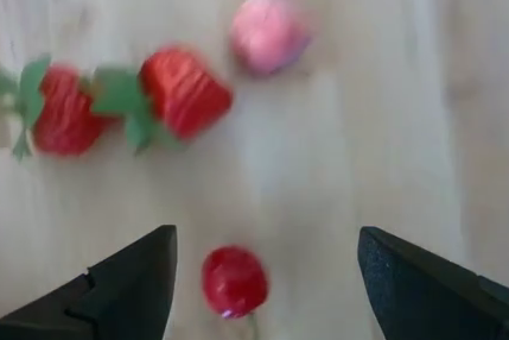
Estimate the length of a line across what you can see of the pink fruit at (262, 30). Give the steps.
Actual span ≈ 2.9 cm
Opposite edges: (239, 7), (295, 62)
Span in the image = √((295 − 239)² + (62 − 7)²) = 78 px
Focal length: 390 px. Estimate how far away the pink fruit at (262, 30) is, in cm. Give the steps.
Distance from the camera = focal length × actual span ÷ span in the image = 390 × 2.9 ÷ 78 = 14.5 cm
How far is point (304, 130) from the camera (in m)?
0.159
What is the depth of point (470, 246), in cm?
16.8
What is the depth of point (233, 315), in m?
0.145
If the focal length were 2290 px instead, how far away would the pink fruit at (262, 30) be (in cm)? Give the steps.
Distance from the camera = focal length × actual span ÷ span in the image = 2290 × 2.9 ÷ 78 = 85.1 cm
